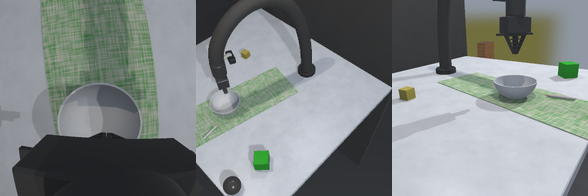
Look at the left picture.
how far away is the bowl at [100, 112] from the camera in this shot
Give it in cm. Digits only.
27.8
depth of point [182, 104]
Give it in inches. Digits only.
10.9
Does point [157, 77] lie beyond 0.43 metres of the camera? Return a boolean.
false
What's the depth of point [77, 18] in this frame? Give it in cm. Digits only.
25.9
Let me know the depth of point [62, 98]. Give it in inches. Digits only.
11.1
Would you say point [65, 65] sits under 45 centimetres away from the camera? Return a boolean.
true
